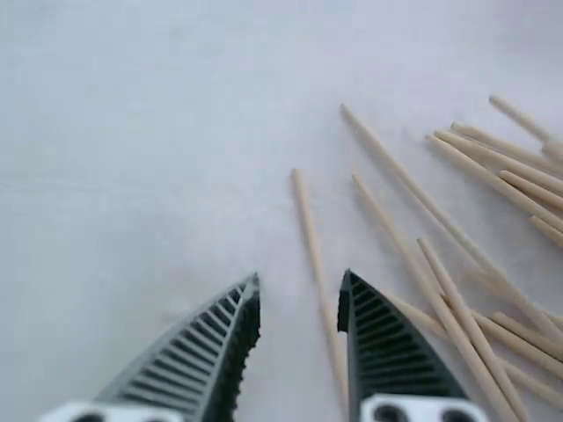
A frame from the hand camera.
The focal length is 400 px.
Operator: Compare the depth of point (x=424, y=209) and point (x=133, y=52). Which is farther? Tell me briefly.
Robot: Of point (x=424, y=209) and point (x=133, y=52), the one farther from the camera is point (x=133, y=52).
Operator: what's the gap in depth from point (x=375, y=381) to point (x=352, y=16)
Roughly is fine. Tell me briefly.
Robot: Depth-wise, point (x=352, y=16) exceeds point (x=375, y=381) by 138 millimetres.
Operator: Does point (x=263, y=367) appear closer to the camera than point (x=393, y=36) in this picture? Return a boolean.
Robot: True
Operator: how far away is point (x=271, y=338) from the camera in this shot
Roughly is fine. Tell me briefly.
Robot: Point (x=271, y=338) is at a depth of 174 millimetres.
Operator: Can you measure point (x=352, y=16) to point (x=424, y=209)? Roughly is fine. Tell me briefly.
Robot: The 3D distance between point (x=352, y=16) and point (x=424, y=209) comes to 125 millimetres.
